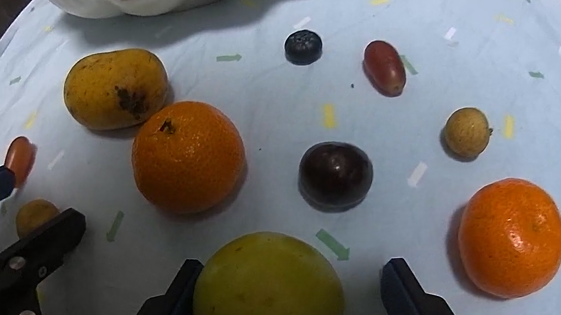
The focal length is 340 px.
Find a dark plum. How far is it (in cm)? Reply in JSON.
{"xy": [336, 173], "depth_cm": 12.1}
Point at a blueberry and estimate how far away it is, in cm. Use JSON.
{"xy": [302, 46], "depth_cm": 17.1}
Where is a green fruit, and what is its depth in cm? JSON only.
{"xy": [269, 296], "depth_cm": 8.3}
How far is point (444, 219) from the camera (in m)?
0.130
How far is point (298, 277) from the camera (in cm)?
8.7
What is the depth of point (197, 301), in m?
0.090
